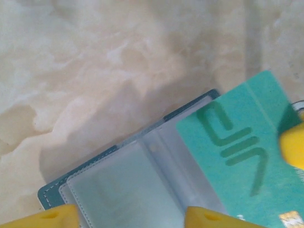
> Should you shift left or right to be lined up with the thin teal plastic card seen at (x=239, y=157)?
I'd say right.
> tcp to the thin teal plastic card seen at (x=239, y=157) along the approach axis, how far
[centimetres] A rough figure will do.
3 cm ahead.
